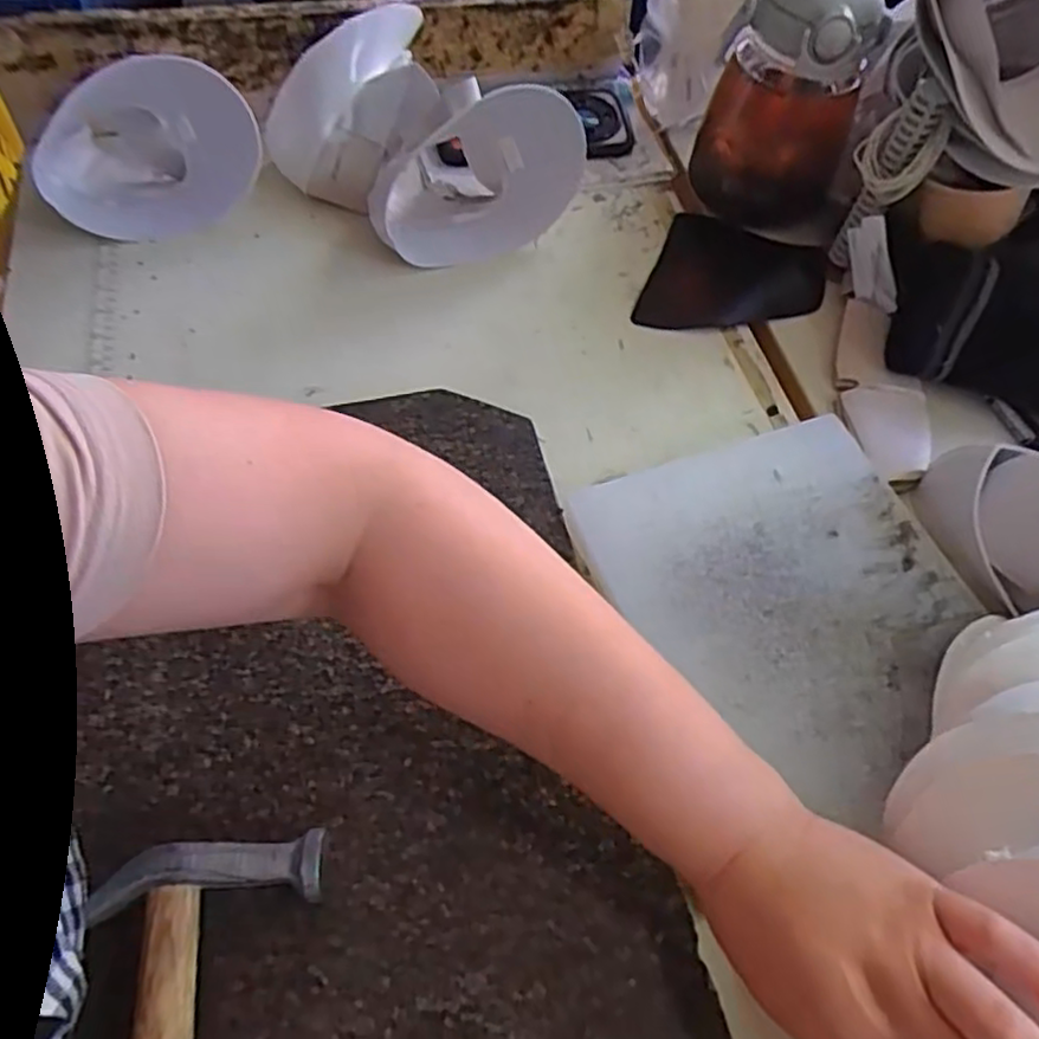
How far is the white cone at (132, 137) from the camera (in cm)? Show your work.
Endpoints: (31, 153), (262, 153)
Real size ≈ 17.1 cm
Apparent size = 262 - 31 = 231 px
Focal length ≈ 800 px
Distance from the camera = focal length * real size / apparent size = 800 * 17.1 / 231 = 59.2 cm
